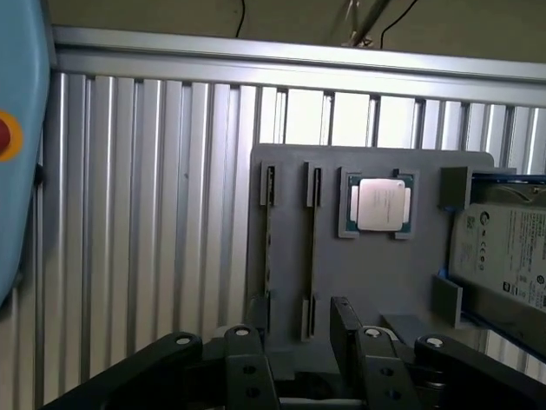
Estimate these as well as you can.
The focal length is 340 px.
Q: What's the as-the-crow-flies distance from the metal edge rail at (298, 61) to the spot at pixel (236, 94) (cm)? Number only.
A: 5.9
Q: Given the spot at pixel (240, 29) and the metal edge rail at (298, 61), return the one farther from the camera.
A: spot at pixel (240, 29)
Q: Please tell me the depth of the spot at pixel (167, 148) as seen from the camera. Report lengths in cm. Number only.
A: 28.8
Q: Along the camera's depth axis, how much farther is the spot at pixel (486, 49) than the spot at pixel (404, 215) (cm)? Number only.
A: 82.6
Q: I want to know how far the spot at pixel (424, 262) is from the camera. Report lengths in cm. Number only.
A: 29.5
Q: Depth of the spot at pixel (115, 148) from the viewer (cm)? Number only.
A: 28.7
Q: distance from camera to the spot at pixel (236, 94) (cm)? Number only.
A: 29.0
